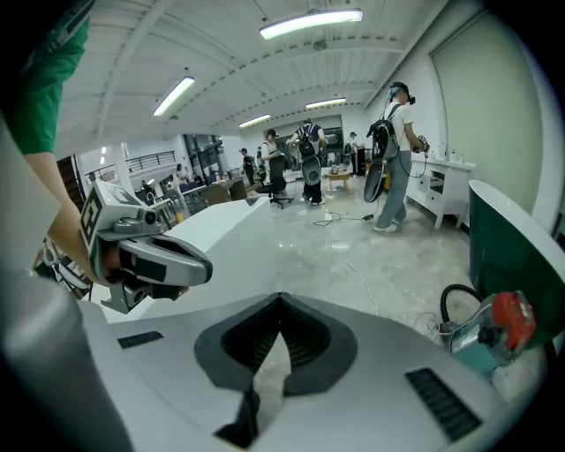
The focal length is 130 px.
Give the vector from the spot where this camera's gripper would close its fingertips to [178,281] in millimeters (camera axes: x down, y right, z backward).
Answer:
(-1, -95, -1)

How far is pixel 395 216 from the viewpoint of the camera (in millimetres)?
1280

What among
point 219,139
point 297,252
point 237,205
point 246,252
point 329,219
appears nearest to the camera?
point 246,252

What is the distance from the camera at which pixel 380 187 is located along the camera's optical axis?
1.123 metres

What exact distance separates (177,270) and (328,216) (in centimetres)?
191.9

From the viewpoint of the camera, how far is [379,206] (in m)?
1.873

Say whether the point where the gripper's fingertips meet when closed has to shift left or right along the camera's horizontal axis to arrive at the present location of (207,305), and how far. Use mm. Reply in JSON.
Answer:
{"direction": "left", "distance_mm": 320}

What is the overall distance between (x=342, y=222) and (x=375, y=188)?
1.922ft

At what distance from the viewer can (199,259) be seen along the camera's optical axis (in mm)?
131

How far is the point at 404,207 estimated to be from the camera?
1.225 m

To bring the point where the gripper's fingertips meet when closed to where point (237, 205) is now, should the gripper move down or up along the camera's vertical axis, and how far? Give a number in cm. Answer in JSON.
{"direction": "up", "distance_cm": 25.3}

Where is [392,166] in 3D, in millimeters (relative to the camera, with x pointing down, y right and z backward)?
(-593, 1054, -997)

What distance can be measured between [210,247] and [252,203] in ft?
2.199

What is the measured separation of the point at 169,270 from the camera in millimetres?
103

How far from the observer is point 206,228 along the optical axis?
77.1cm

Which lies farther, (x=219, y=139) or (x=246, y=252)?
(x=219, y=139)

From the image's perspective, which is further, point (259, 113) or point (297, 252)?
point (259, 113)

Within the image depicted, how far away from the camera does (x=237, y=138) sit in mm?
4250

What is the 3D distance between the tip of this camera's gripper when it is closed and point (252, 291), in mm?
830

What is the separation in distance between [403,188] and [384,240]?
21.74 inches

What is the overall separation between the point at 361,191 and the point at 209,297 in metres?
3.266

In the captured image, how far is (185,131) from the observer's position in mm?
3086

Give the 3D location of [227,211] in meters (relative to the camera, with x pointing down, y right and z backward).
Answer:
(-0.134, -0.435, -1.013)

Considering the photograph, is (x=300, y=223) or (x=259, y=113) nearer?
(x=300, y=223)

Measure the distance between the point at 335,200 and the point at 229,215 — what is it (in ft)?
6.906

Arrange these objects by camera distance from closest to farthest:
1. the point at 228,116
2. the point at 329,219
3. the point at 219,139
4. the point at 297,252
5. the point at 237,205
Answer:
the point at 237,205 → the point at 297,252 → the point at 329,219 → the point at 228,116 → the point at 219,139

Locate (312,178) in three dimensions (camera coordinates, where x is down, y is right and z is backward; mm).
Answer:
(-823, 511, -2114)
